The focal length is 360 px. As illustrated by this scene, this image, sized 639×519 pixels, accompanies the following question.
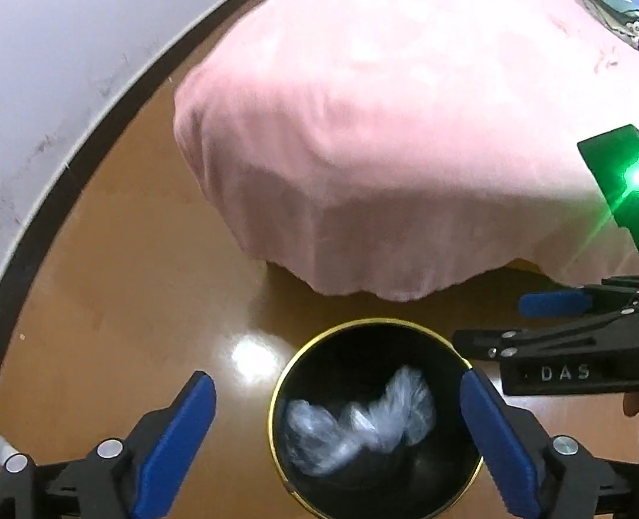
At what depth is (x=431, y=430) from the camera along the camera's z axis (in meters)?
0.49

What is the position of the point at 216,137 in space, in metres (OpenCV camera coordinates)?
(-0.118, -0.140, 0.388)

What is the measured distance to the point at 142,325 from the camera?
2.138 feet

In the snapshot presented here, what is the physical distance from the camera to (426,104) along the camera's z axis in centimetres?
35.6

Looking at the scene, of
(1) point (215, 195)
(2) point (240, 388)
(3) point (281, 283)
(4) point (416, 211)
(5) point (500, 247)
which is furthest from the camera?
(3) point (281, 283)

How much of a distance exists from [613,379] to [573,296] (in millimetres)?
120

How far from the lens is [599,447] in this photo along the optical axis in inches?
19.29

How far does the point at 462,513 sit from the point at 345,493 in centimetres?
26.1

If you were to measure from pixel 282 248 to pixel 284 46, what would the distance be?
271 millimetres

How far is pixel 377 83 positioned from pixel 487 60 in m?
0.23

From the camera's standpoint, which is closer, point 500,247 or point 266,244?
point 500,247

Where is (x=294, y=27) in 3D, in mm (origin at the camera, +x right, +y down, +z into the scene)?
(-38, -325, 432)

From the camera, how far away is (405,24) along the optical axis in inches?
18.86

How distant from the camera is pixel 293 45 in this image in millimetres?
402

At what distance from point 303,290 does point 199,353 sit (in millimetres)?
234

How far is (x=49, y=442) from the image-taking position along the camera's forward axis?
50.9cm

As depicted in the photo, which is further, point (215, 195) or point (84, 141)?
point (84, 141)

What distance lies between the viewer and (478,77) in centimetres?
40.9

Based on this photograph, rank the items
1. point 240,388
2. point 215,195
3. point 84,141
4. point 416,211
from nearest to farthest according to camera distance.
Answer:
point 416,211 → point 215,195 → point 240,388 → point 84,141

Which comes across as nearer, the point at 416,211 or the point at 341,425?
the point at 416,211

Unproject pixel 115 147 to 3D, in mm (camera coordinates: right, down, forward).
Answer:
(-607, -339, 920)

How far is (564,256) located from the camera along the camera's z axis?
16.59 inches

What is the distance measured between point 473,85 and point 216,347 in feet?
1.95
